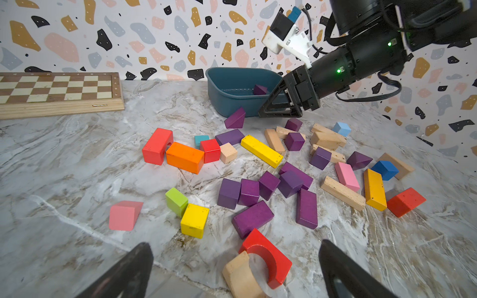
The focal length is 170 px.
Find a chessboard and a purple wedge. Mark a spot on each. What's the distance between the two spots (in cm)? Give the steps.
Chessboard: pixel (57, 90), depth ≈ 32.4 cm
Purple wedge: pixel (236, 118), depth ≈ 38.3 cm
Gap across the image ≈ 34.9 cm
Depth gap = 38.3 − 32.4 = 5.9 cm
Total distance = √(gap across the image² + depth gap²) = √(34.9² + 5.9²) = 35.4 cm
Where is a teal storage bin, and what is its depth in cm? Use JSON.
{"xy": [224, 95], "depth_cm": 36.7}
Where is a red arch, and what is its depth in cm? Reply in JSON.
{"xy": [265, 255], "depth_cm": 20.9}
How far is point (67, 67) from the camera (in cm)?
43.0
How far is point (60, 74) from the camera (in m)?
0.365
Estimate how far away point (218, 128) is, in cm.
38.6
